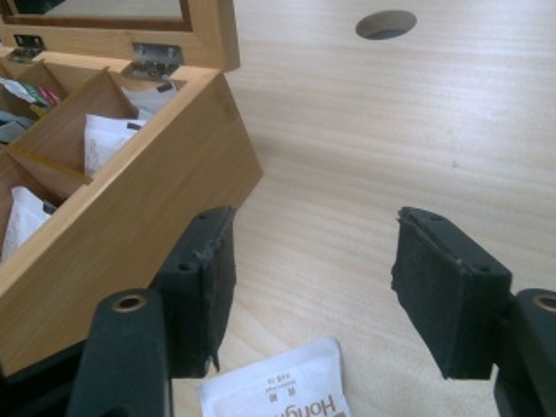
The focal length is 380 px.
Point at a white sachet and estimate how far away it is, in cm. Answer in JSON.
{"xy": [287, 386], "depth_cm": 14.9}
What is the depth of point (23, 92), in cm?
21.8
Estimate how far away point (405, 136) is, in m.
0.230
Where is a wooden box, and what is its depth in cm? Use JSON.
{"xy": [9, 311], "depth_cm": 12.8}
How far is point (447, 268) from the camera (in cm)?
7.5
